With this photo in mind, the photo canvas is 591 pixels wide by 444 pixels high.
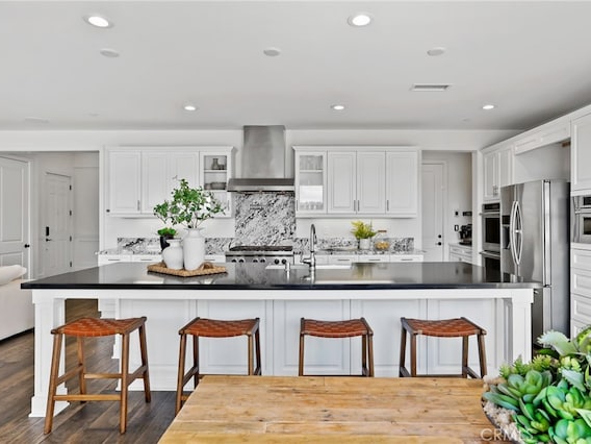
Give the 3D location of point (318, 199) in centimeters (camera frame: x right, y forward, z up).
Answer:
(33, 532, 31)

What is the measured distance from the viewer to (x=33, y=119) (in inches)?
197

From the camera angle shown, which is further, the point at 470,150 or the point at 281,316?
the point at 470,150

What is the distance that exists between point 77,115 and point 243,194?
7.48 feet

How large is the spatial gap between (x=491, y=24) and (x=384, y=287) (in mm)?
1851

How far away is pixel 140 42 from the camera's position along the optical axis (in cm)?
281

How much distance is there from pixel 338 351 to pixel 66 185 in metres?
7.34

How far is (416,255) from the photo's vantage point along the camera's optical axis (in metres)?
4.96

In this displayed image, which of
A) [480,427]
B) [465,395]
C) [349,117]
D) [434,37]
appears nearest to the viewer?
[480,427]

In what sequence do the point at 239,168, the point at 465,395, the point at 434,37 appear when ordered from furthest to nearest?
the point at 239,168 → the point at 434,37 → the point at 465,395

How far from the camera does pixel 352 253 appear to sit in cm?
503

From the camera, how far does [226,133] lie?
561 centimetres

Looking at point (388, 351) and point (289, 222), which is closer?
point (388, 351)

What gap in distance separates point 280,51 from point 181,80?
3.73 feet

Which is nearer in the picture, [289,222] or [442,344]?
[442,344]

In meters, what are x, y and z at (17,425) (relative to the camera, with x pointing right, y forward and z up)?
(-1.78, 2.54, -1.30)

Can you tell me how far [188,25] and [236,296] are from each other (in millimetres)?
1794

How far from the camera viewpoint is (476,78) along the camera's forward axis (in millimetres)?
3454

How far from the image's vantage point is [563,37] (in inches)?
104

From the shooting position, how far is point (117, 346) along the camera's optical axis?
3680 mm

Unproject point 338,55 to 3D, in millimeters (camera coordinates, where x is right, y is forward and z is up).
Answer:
(336, 2998, 1285)

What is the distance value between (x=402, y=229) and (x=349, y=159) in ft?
4.34

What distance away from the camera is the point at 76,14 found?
2.46 metres
